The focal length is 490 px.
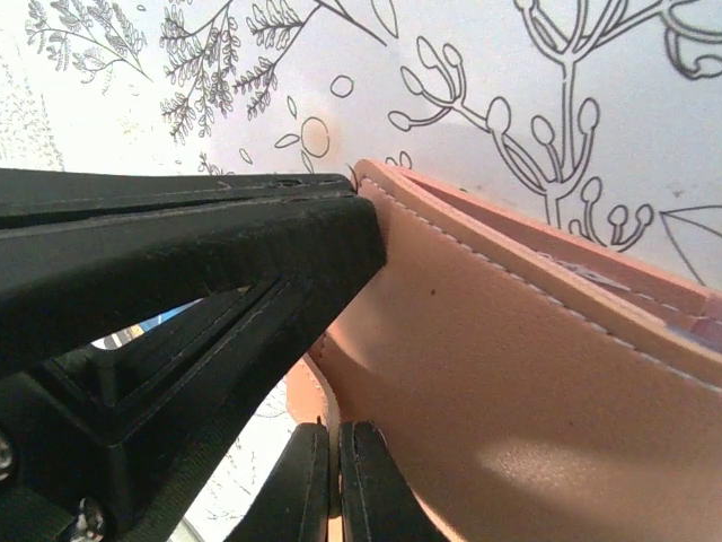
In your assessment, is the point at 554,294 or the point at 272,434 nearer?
the point at 554,294

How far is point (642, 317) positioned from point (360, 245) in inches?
1.62

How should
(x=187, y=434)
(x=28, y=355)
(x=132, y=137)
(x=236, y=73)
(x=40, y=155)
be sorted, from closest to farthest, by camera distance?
1. (x=28, y=355)
2. (x=187, y=434)
3. (x=236, y=73)
4. (x=132, y=137)
5. (x=40, y=155)

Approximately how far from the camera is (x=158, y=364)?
0.292 feet

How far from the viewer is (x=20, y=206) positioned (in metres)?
0.064

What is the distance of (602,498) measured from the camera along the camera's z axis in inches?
2.61

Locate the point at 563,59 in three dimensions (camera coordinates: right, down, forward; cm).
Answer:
(2.9, -3.0, 7.1)

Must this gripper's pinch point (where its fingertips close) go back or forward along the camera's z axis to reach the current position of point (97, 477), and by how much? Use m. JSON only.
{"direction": "back", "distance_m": 0.022}

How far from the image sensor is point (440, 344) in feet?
0.257

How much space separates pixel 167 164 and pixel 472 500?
0.439ft

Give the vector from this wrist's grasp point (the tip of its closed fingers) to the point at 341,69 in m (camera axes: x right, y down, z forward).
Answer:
(0.000, -0.075, 0.002)

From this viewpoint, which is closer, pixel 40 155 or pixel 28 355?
pixel 28 355

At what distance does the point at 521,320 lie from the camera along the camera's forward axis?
0.225 ft

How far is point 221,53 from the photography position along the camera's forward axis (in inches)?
4.71

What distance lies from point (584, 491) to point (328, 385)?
1.88 inches

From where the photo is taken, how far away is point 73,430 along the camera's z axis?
2.86 inches

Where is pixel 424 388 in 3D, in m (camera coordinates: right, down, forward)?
(0.011, 0.020, 0.082)

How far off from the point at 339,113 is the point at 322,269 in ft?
0.130

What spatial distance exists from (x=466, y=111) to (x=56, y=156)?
0.725 ft

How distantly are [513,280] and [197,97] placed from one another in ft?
0.345

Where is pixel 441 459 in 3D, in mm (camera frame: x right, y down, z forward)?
(13, 32, 82)

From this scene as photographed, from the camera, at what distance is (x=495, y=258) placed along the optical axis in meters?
0.070

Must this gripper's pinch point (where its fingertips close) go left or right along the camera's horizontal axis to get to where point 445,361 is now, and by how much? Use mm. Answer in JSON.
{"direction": "right", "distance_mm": 17}

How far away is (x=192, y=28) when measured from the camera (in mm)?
125

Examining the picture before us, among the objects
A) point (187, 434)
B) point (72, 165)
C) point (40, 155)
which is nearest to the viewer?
point (187, 434)

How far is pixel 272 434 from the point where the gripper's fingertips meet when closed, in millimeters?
82
